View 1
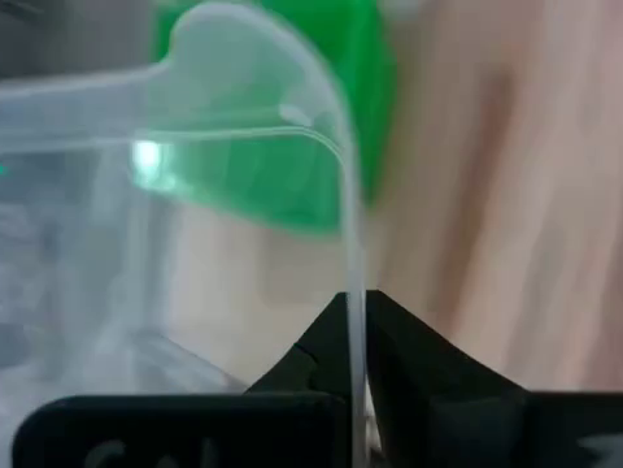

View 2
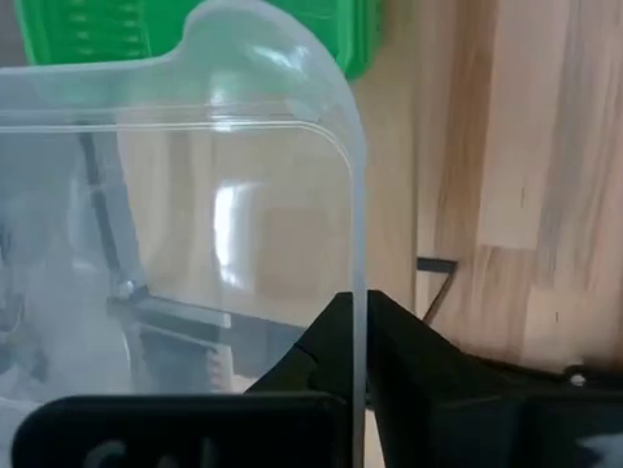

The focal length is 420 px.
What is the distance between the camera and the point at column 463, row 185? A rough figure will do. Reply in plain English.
In camera coordinates, the point at column 463, row 185 has a depth of 0.33 m.
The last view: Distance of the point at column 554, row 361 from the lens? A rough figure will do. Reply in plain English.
From the lens, the point at column 554, row 361 is about 0.34 m away.
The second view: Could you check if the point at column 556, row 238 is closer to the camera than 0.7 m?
yes
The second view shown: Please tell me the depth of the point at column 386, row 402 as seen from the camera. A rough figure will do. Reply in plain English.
The camera's distance to the point at column 386, row 402 comes out to 0.08 m.
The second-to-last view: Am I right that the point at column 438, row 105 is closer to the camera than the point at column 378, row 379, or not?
no
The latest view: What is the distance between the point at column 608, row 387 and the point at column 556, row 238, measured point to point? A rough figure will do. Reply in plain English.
The point at column 556, row 238 lies at a distance from the point at column 608, row 387 of about 0.12 m.
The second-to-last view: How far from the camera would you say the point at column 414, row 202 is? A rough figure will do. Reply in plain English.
The distance from the camera to the point at column 414, row 202 is 0.40 m.
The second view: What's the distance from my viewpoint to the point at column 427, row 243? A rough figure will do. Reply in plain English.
The camera sees the point at column 427, row 243 at a depth of 0.36 m.
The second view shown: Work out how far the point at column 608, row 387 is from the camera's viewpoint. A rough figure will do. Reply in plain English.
The distance from the camera to the point at column 608, row 387 is 0.31 m.
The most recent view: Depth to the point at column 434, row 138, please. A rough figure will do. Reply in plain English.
Relative to the camera, the point at column 434, row 138 sits at a depth of 0.33 m.
